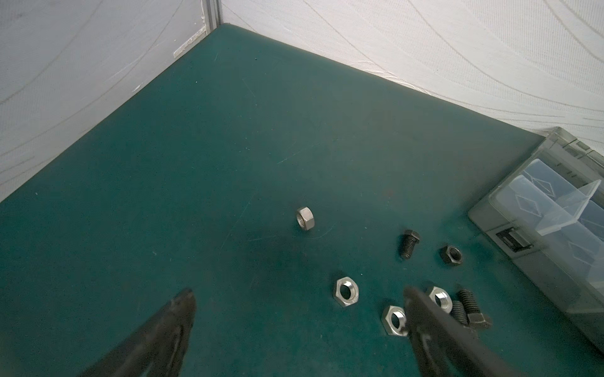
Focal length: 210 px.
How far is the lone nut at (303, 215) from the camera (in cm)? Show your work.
Real size ≈ 2.5 cm
Opposite edges: (301, 208), (309, 229)
Apparent size = √((309 − 301)² + (229 − 208)²) = 22 px
Depth = focal length × real size ÷ apparent size = 210 × 2.5 ÷ 22 = 23.9 cm
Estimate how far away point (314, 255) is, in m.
0.240
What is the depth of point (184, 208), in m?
0.245
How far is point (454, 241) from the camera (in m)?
0.280
